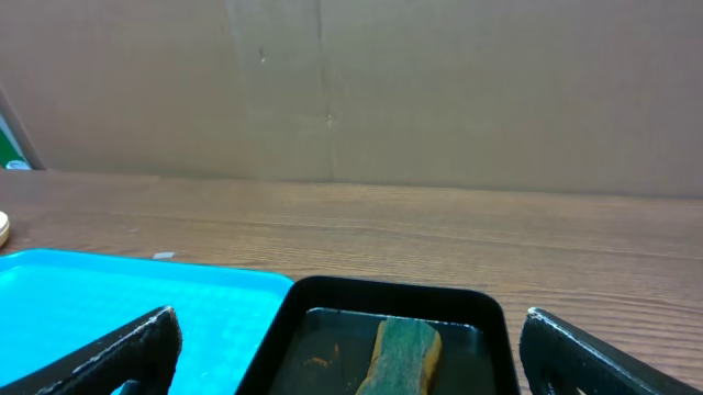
Are my fingertips within 10 inches of the turquoise tray at x=74, y=294? Return a boolean. -> False
L/R offset to the smaller black tray at x=311, y=361 from the tips? -> I'd say 1.3 inches to the left.
For the hand to aim right at the smaller black tray at x=311, y=361, up or down according to its camera? -> Move down in the image.
From the tips of the fingers, how far is it to the sponge at x=409, y=341? -> My estimate: 8.1 inches.
